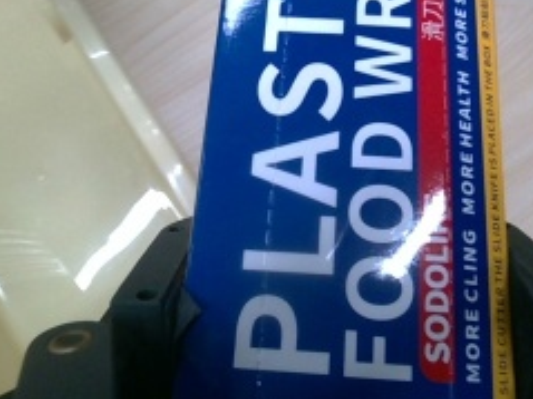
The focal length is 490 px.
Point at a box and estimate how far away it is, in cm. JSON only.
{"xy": [344, 384], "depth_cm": 7.6}
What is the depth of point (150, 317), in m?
0.07
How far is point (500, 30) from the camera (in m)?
0.37
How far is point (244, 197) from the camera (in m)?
0.09
